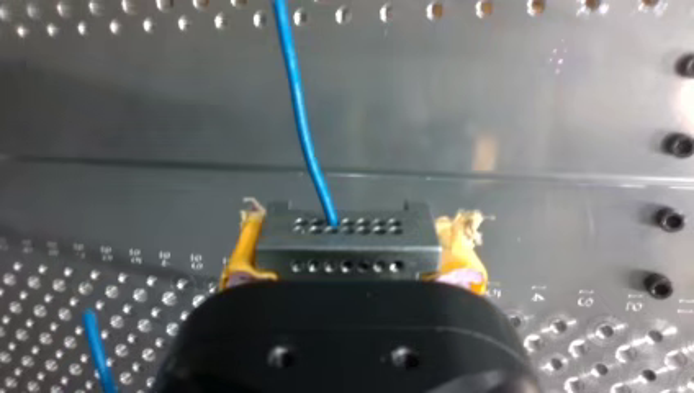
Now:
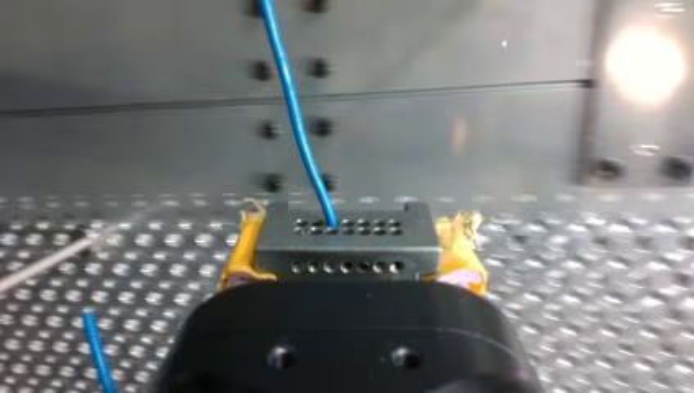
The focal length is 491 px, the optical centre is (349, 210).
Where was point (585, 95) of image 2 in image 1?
out of view
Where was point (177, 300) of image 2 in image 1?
out of view
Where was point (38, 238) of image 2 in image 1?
hidden
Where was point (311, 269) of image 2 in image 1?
moved
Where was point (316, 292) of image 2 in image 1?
on the gripper
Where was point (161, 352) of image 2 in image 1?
out of view
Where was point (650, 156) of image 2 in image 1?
out of view
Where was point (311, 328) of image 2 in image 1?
on the gripper
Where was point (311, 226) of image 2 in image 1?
on the gripper
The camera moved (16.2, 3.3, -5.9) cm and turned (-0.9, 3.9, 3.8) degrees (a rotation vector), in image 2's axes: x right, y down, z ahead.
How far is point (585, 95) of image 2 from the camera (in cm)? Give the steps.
In image 1: out of view, so can't triangulate
Depth by eye ≈ 24.0 cm
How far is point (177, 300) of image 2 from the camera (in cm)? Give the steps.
In image 1: out of view, so can't triangulate
Depth by eye ≈ 31.3 cm
